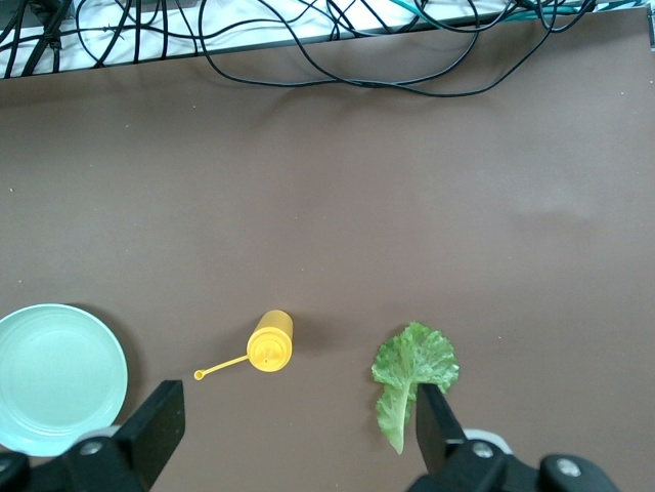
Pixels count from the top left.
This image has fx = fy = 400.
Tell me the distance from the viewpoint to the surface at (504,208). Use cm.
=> 58.5 cm.
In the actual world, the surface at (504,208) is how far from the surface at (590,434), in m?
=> 0.362 m.
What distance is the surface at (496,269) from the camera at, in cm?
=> 58.2 cm.
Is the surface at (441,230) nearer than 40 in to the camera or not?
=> Yes.
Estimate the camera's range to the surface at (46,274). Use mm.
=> 541 mm.
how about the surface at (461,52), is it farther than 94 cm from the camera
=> No.
